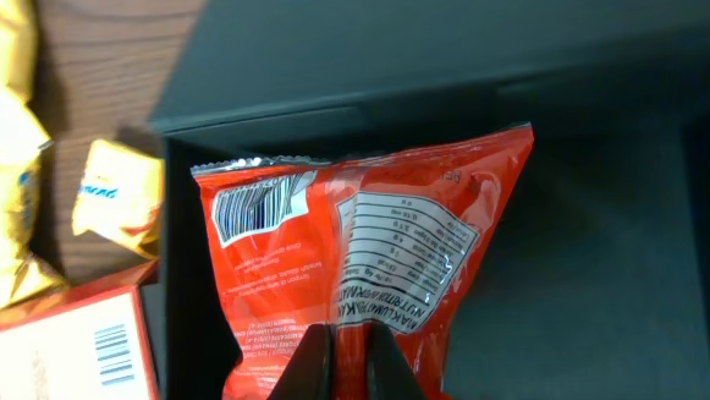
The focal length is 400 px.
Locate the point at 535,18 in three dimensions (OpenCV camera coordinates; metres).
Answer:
(0.052, -0.052, 0.115)

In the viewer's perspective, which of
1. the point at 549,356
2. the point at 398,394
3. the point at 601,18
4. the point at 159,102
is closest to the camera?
the point at 398,394

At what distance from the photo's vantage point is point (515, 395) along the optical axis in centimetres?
17.5

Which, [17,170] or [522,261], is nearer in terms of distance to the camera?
[522,261]

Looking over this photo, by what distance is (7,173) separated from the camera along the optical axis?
9.49 inches

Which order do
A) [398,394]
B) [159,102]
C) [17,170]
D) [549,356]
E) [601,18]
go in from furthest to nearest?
[17,170] → [549,356] → [159,102] → [601,18] → [398,394]

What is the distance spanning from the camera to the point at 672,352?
16.1 cm

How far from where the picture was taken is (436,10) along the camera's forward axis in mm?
130

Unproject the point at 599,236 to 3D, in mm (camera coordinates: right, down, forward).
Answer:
(105, 16, 171)

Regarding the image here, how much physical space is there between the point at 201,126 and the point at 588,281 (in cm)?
16.9

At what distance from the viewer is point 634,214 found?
16.8 cm

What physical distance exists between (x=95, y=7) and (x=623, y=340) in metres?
0.359

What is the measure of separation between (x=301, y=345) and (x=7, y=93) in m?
0.279

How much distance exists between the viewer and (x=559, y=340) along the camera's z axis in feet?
0.564

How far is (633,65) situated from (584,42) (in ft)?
0.050

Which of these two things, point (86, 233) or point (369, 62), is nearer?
point (369, 62)

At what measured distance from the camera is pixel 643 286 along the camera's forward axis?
16.5 centimetres

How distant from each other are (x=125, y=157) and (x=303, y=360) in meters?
0.195

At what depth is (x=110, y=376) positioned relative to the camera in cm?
18.4

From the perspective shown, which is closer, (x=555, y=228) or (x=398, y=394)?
(x=398, y=394)

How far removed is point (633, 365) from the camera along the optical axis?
16.4 cm

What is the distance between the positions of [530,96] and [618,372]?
125 millimetres

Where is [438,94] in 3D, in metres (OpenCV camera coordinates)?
(0.025, -0.032, 0.121)
